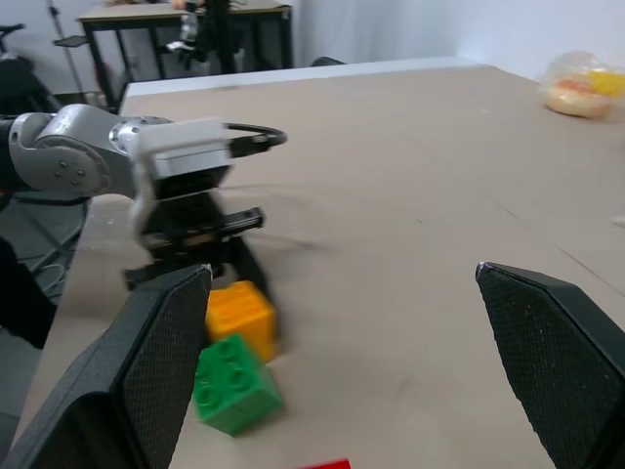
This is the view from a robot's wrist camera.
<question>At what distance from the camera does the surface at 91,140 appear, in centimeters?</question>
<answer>About 26.8 centimeters from the camera.</answer>
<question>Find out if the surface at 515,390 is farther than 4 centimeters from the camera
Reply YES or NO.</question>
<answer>YES</answer>
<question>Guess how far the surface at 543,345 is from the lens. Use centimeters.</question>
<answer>About 7.4 centimeters from the camera.</answer>
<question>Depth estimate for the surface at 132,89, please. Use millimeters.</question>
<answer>Its depth is about 782 millimeters.</answer>
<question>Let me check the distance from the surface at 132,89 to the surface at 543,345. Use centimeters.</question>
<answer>About 87.1 centimeters apart.</answer>
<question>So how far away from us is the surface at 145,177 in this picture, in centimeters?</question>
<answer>22.0 centimeters or so.</answer>
